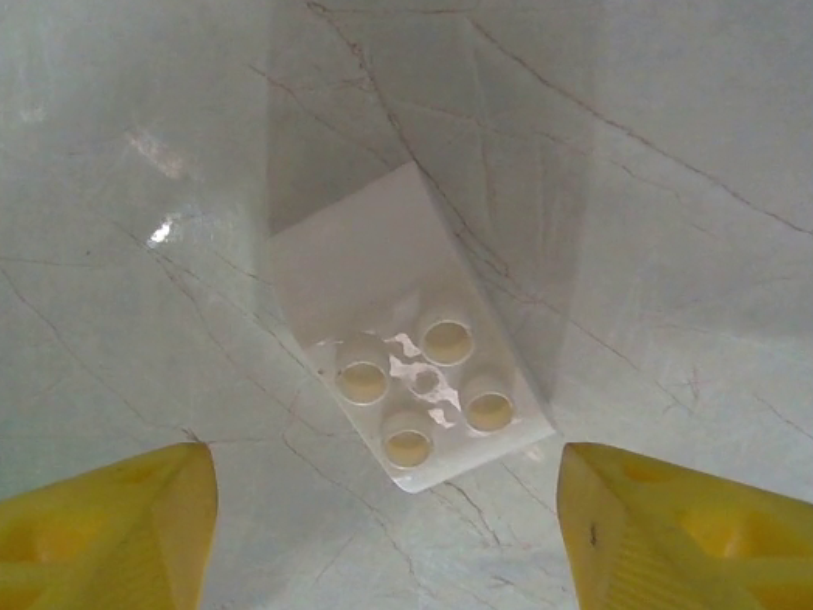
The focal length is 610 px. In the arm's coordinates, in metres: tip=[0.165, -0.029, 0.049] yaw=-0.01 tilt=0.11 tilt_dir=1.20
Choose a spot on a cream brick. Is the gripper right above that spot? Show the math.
Cream brick: pixel (405, 337)
Going straight down, the gripper lands at: (381, 410)
Offset right in the image: about 0.005 m
Offset up in the image: about 0.014 m
Image right, in the arm's axes = (cos(yaw), sin(yaw)) = (cos(-0.01), sin(-0.01)) = (1.000, -0.010)
Image up, in the arm's axes = (-sin(yaw), cos(yaw)) = (0.010, 1.000)
Move = offset right * image right + offset up * image up = 0.005 * (1.000, -0.010) + 0.014 * (0.010, 1.000) = (0.005, 0.014) m
Target = tip + move = (0.165, -0.029) + (0.005, 0.014) = (0.170, -0.015) m
Length of the move = sqrt(0.005^2 + 0.014^2) = 0.015 m
Lined up (within 0.02 m)? 0.015 < 0.02, so yes
